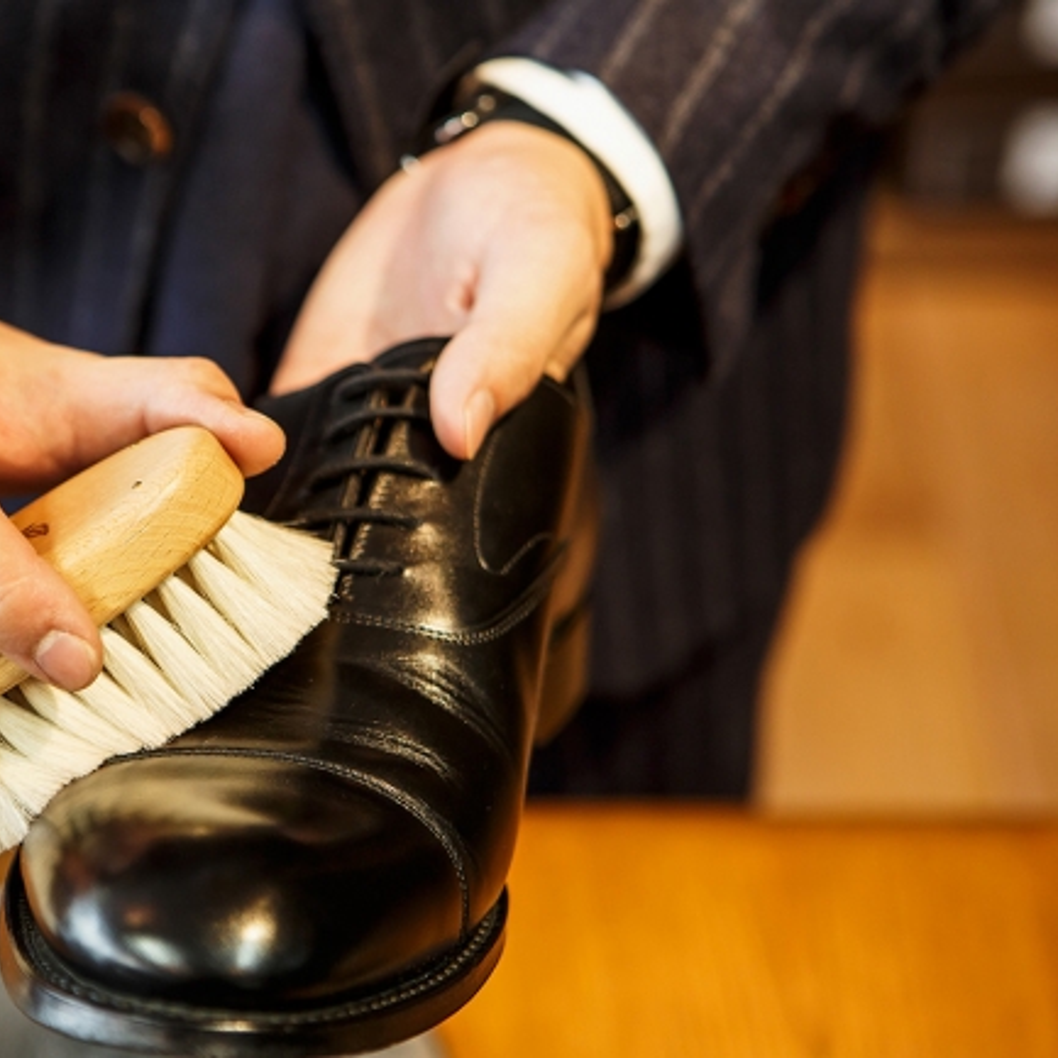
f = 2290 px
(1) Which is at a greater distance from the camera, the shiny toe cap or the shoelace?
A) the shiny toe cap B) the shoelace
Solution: B) the shoelace
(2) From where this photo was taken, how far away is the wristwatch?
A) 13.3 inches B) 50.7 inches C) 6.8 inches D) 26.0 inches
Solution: D) 26.0 inches
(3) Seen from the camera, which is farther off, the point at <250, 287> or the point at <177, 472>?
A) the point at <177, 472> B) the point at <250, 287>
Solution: B) the point at <250, 287>
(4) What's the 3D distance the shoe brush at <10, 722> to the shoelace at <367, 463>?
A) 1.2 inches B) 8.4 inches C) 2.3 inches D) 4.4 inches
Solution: D) 4.4 inches
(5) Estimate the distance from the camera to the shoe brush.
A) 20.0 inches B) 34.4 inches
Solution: A) 20.0 inches
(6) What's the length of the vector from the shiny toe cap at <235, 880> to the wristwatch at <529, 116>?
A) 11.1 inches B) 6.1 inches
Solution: A) 11.1 inches
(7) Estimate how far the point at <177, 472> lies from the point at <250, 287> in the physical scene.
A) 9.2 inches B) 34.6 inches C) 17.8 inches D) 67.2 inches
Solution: A) 9.2 inches
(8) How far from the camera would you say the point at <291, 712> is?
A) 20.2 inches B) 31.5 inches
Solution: A) 20.2 inches
